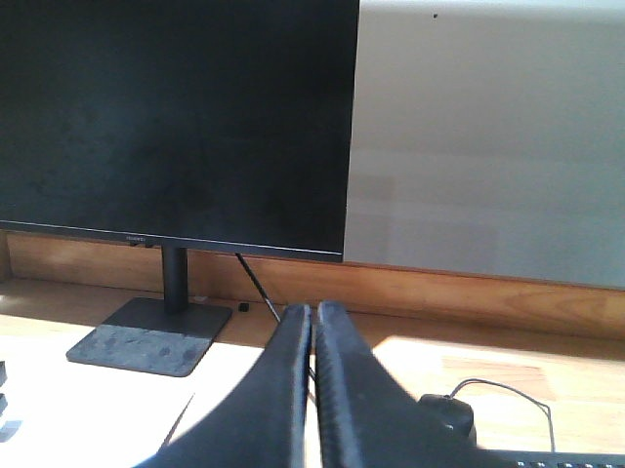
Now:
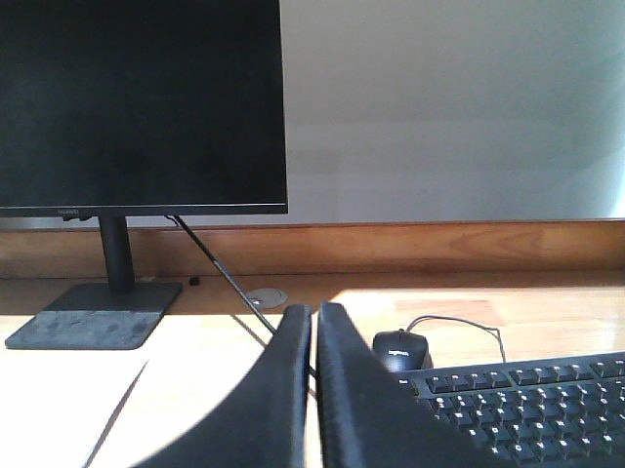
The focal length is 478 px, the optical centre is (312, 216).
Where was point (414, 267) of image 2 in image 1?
[465, 319]
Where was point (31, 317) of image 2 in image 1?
[91, 329]
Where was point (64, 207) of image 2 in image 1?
[133, 233]
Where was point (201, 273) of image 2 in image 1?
[251, 299]
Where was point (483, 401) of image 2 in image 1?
out of view
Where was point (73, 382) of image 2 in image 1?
[125, 407]
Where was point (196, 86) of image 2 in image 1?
[267, 132]
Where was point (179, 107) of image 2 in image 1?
[248, 151]
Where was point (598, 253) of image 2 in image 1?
out of view
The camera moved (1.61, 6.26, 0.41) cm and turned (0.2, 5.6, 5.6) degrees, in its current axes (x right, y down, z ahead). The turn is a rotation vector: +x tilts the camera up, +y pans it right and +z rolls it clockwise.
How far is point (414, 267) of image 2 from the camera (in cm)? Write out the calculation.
Same point in image 1: (465, 319)
Lens distortion: small
With the camera's turn undone = (465, 319) rotated by (-0.2, -5.6, -5.6) degrees = (424, 305)
Shift in y = 305 − 267 = 38 px
Pixels from centre = 305 − 216 = 89 px
Depth = (focal length × move down − pixels from centre × move ahead) / shift = (478 × 6.26 − 89 × 0.41) / 38 = (2992.28 − 36.49) / 38 = 2955.79 / 38 = 77.8 cm
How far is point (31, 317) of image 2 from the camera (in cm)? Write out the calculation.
Same point in image 1: (91, 329)
Lens distortion: small
With the camera's turn undone = (91, 329) rotated by (-0.2, -5.6, -5.6) degrees = (44, 361)
Shift in y = 361 − 317 = 44 px
Pixels from centre = 361 − 216 = 145 px
Depth = (focal length × move down − pixels from centre × move ahead) / shift = (478 × 6.26 − 145 × 0.41) / 44 = (2992.28 − 59.45) / 44 = 2932.83 / 44 = 66.7 cm
